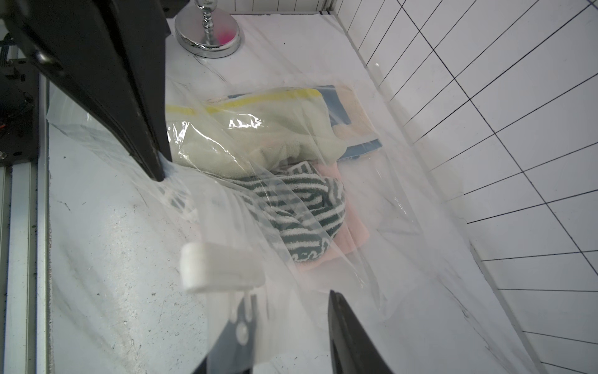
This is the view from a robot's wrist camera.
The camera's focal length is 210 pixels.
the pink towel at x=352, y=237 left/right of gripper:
right
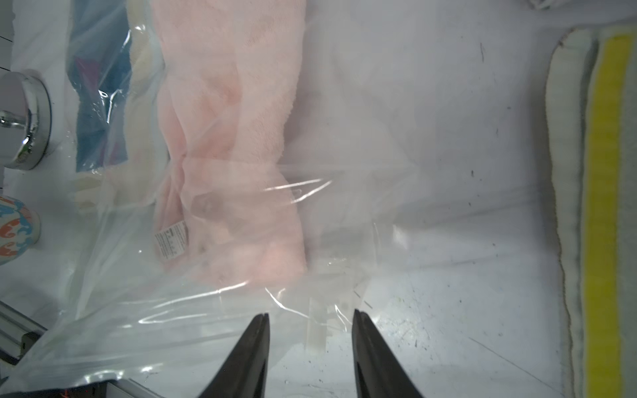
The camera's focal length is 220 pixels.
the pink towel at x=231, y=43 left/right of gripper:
left
